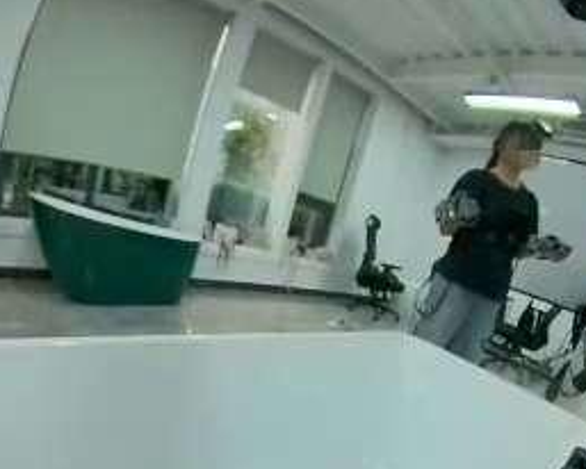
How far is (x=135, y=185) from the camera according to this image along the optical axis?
3.040 meters

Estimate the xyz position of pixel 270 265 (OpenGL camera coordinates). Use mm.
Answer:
(-241, -315, -3657)

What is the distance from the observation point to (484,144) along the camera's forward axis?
3837 millimetres

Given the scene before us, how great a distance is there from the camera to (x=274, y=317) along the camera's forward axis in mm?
2812

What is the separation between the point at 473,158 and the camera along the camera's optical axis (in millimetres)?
4183

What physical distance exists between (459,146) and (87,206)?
424.4 cm

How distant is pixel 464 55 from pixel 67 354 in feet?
12.169

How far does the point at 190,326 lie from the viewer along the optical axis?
2.193m

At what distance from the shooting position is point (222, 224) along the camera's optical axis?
3439 mm

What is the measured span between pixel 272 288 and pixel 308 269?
0.500 meters

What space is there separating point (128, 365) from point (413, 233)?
179.43 inches

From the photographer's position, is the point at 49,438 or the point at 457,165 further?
the point at 457,165

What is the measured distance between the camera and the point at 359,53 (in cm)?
348.4

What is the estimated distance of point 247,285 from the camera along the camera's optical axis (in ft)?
11.572

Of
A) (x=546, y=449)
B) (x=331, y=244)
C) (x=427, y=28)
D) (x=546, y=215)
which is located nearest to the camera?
(x=546, y=449)

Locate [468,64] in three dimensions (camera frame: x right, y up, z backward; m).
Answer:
(1.528, 1.678, -2.978)

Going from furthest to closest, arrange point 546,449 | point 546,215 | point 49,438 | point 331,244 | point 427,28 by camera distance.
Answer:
point 331,244, point 427,28, point 546,215, point 546,449, point 49,438

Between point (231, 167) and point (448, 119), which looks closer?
point (231, 167)

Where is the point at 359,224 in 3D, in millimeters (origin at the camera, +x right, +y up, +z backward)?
(798, 142, -4237)

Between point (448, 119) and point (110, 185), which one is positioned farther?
point (448, 119)

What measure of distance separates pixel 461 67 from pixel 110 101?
2.986 m

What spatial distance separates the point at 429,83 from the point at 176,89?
8.429 feet

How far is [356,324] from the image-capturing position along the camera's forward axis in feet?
10.479
